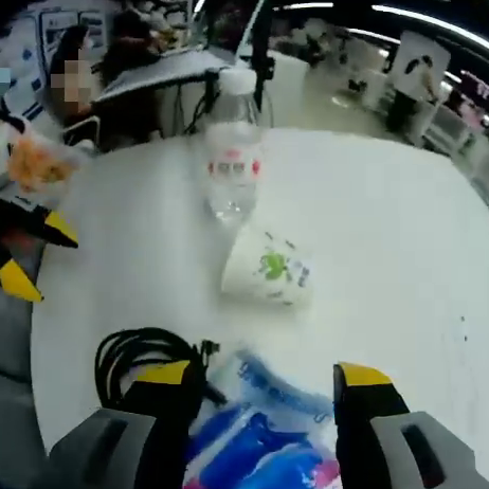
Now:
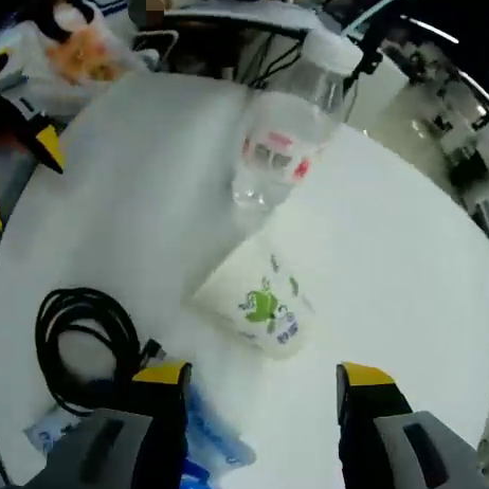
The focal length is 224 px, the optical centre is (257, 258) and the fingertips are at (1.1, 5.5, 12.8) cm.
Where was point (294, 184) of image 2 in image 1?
[256, 180]
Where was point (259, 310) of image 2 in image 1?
[273, 268]
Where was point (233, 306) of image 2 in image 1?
[252, 276]
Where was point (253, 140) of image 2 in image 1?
[215, 161]
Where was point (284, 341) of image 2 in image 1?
[303, 284]
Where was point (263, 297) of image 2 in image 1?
[271, 257]
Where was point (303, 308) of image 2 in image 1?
[305, 259]
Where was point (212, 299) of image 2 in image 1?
[233, 279]
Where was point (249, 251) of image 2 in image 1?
[246, 236]
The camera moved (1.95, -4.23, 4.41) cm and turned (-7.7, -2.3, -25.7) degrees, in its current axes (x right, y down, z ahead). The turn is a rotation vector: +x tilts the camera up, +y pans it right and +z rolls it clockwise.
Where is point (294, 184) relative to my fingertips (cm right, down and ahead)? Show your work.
In image 1: (256, 180)
Lens distortion: small
Without the rotation = (256, 180) rotated by (7.7, 2.3, 25.7) degrees = (308, 155)
Disparity in y = 155 − 184 = -29 px
Pixels from centre = 155 − 258 = -103 px
Depth = (focal length × move down − pixels from centre × move ahead) / disparity = (224 × (-4.23) − (-103) × 4.41) / (-29) = (-947.52 − (-454.23)) / (-29) = -493.29 / (-29) = 17.0 cm
Right of the camera ≈ 3.0 cm
Down from the camera ≈ -5.9 cm
Offset = (right, down, depth) − fingertips = (3.0, -5.9, 17.0) − (1.1, 5.5, 12.8) = (1.9, -11.4, 4.2) cm
Is that point where the fingertips would close? no
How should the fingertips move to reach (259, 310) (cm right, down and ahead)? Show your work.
In image 1: (273, 268)
Lens distortion: small
Without the rotation = (273, 268) rotated by (7.7, 2.3, 25.7) degrees = (283, 247)
Disparity in y = 247 − 310 = -63 px
Pixels from centre = 247 − 258 = -11 px
Depth = (focal length × move down − pixels from centre × move ahead) / disparity = (224 × (-4.23) − (-11) × 4.41) / (-63) = (-947.52 − (-48.51)) / (-63) = -899.01 / (-63) = 14.3 cm
Right of the camera = (x − centre x) × depth / focal length = (259 − 257) × 14.3 / 224 = 0.1 cm
Down from the camera = (y − centre y) × depth / focal length = (310 − 258) × 14.3 / 224 = 3.3 cm
Offset = (right, down, depth) − fingertips = (0.1, 3.3, 14.3) − (1.1, 5.5, 12.8) = (-1.0, -2.2, 1.5) cm
Is that point where the fingertips would close? no
